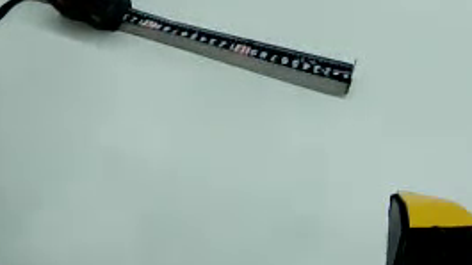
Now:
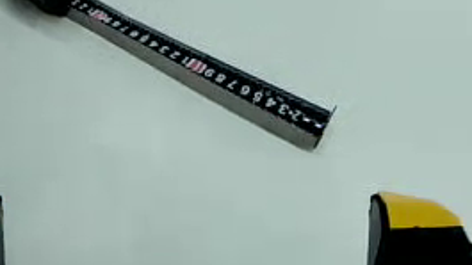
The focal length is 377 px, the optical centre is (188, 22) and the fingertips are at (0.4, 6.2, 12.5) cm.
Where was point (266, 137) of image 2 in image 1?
[302, 93]
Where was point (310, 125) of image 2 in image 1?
[340, 76]
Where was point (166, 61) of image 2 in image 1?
[216, 50]
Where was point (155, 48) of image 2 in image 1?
[205, 42]
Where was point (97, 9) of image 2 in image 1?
[146, 20]
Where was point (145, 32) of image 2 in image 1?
[193, 31]
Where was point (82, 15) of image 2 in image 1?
[134, 26]
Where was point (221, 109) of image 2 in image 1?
[265, 78]
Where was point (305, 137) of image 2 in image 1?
[337, 86]
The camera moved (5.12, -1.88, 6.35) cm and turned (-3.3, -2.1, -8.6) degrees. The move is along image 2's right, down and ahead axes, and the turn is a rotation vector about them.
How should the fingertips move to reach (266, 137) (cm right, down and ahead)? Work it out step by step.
Same point in image 1: (302, 93)
Lens distortion: small
Corrected for the turn = (302, 93) rotated by (3.3, 2.1, 8.6) degrees = (306, 89)
Parallax in y = 89 − 137 = -48 px
Pixels from centre = 89 − 22 = 67 px
Depth = (focal length × move down − pixels from centre × move ahead) ÷ parallax = (377 × (-1.88) − 67 × 6.35) ÷ (-48) = (-708.76 − 425.45) ÷ (-48) = -1134.21 ÷ (-48) = 23.6 cm
Right of the camera ≈ 5.1 cm
Down from the camera ≈ 7.5 cm
Offset = (right, down, depth) − fingertips = (5.1, 7.5, 23.6) − (0.4, 6.2, 12.5) = (4.7, 1.3, 11.1) cm
Between the fingers? no
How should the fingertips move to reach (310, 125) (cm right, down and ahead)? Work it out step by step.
Same point in image 1: (340, 76)
Lens distortion: large, but it has little effect on this depth
Corrected for the turn = (340, 76) rotated by (3.3, 2.1, 8.6) degrees = (347, 78)
Parallax in y = 78 − 125 = -47 px
Pixels from centre = 78 − 22 = 56 px
Depth = (focal length × move down − pixels from centre × move ahead) ÷ parallax = (377 × (-1.88) − 56 × 6.35) ÷ (-47) = (-708.76 − 355.6) ÷ (-47) = -1064.36 ÷ (-47) = 22.6 cm
Right of the camera ≈ 7.8 cm
Down from the camera ≈ 6.6 cm
Offset = (right, down, depth) − fingertips = (7.8, 6.6, 22.6) − (0.4, 6.2, 12.5) = (7.4, 0.4, 10.1) cm
Between the fingers? no
